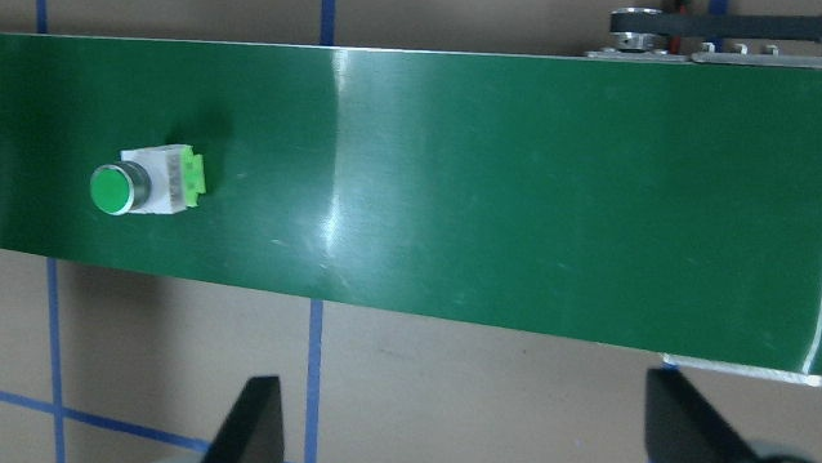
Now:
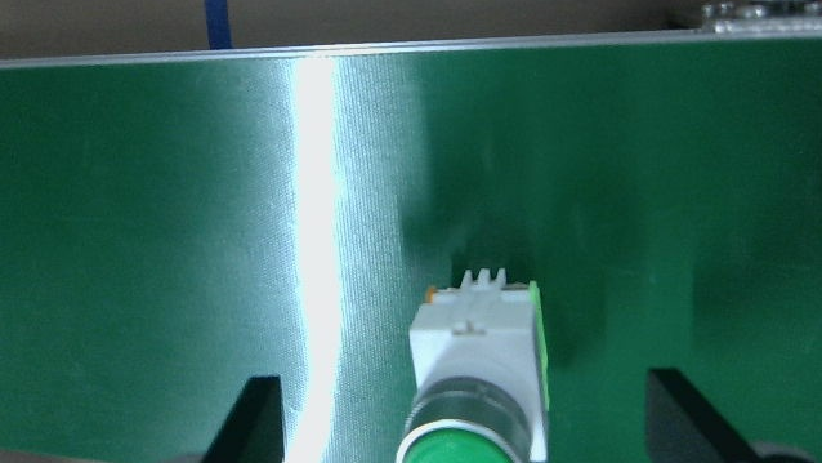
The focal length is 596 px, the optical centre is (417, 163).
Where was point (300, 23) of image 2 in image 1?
[376, 43]
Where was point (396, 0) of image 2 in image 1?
[434, 34]
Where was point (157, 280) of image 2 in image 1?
[287, 169]
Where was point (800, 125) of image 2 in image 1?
[624, 102]
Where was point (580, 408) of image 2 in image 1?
on the gripper
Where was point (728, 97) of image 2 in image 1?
[592, 86]
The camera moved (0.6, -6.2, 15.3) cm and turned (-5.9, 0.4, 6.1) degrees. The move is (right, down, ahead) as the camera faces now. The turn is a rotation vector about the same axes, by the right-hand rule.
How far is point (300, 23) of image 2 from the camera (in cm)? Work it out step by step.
In image 1: (376, 43)
Lens distortion: small
Without the rotation = (376, 43) rotated by (5.9, -0.4, -6.1) degrees = (355, -17)
Disparity in x = 355 − 300 = 55 px
Pixels from centre = 355 − 417 = -62 px
Depth = (focal length × move right − pixels from centre × move ahead) / disparity = (596 × 0.6 − (-62) × 15.3) / 55 = (357.6 − (-948.6)) / 55 = 1306.2 / 55 = 23.7 cm
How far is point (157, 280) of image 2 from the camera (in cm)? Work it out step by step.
In image 1: (287, 169)
Lens distortion: small
Without the rotation = (287, 169) rotated by (5.9, -0.4, -6.1) degrees = (280, 122)
Disparity in y = 122 − 280 = -158 px
Pixels from centre = 122 − 163 = -41 px
Depth = (focal length × move down − pixels from centre × move ahead) / disparity = (596 × (-6.2) − (-41) × 15.3) / (-158) = (-3695.2 − (-627.3)) / (-158) = -3067.9 / (-158) = 19.4 cm
